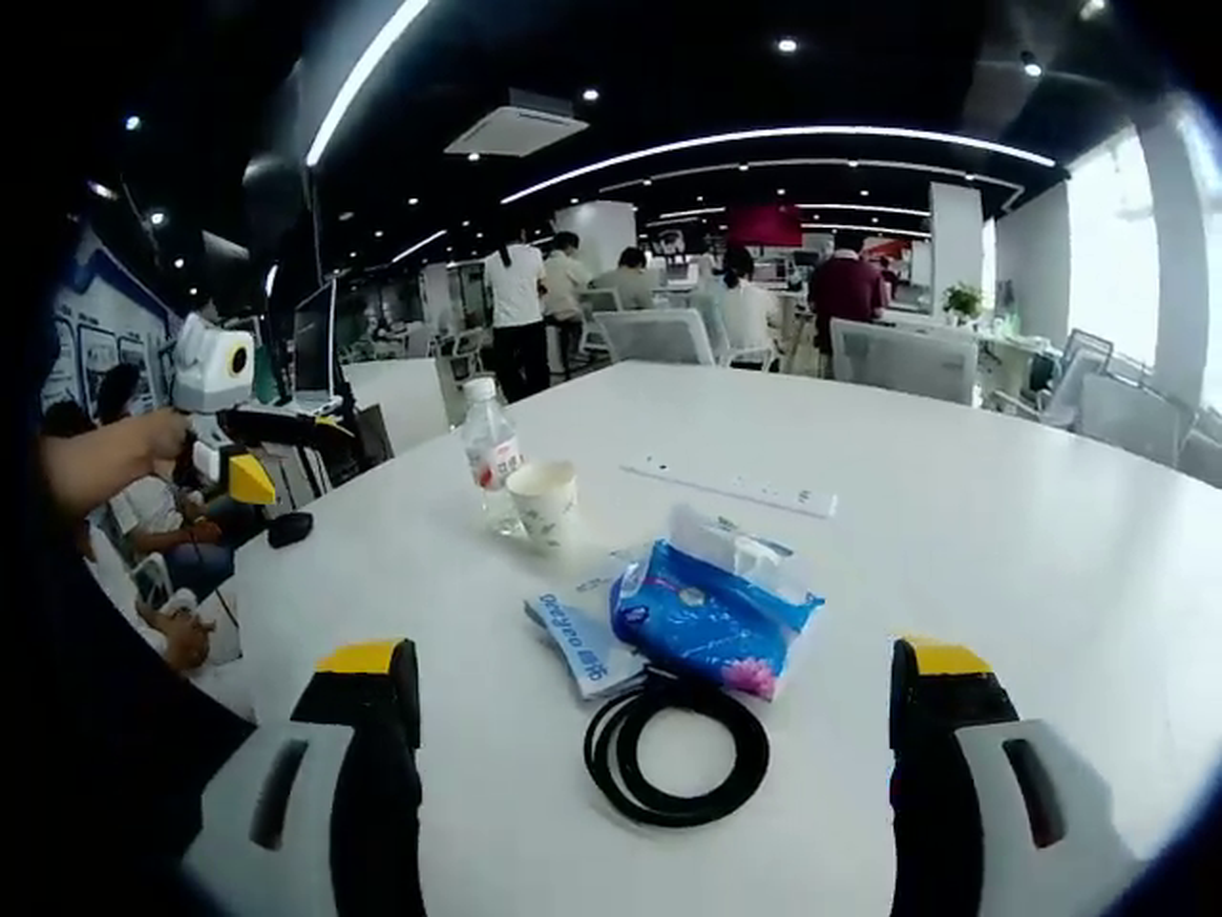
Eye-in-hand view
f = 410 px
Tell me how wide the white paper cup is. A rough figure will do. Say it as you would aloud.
Six centimetres.

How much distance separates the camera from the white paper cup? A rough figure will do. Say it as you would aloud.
Thirty-nine centimetres.

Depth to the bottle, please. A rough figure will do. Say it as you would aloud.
Forty-one centimetres.

